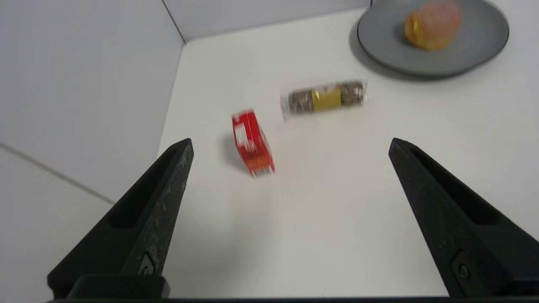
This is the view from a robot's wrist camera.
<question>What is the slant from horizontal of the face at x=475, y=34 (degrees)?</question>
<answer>10°.</answer>
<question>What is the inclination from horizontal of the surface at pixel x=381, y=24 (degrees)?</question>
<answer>15°.</answer>
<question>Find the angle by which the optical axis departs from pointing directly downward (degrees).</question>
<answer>33°.</answer>
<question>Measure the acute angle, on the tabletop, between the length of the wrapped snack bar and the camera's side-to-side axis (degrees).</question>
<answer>6°.</answer>
